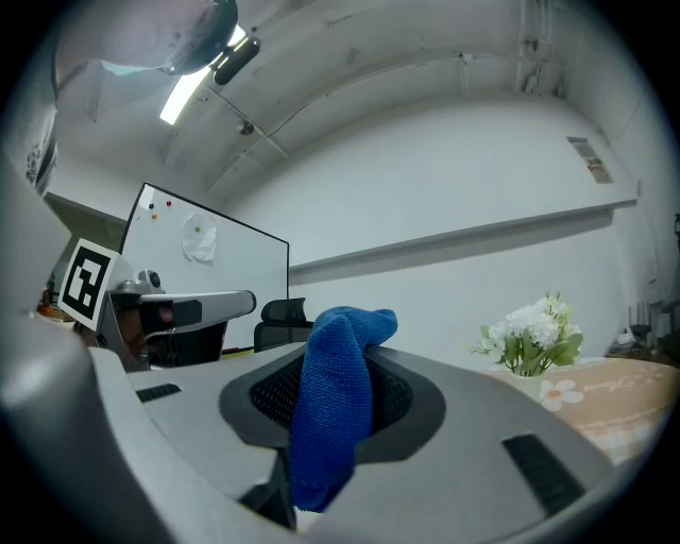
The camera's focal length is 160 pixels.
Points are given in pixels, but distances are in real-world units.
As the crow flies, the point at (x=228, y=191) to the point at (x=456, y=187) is 3.33 m.
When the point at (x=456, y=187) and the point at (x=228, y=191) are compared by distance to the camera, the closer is the point at (x=456, y=187).
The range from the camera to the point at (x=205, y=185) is 2.33 m.
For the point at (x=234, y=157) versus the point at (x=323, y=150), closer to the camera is the point at (x=323, y=150).
